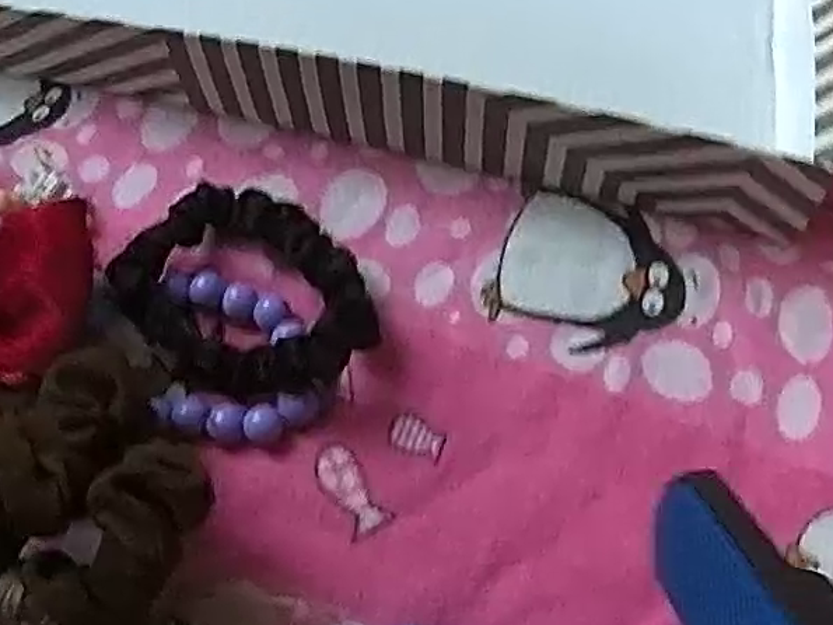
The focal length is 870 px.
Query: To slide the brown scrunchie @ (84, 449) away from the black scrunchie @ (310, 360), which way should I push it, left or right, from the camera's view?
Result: left
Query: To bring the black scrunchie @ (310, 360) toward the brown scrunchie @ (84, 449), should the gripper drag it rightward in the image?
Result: no
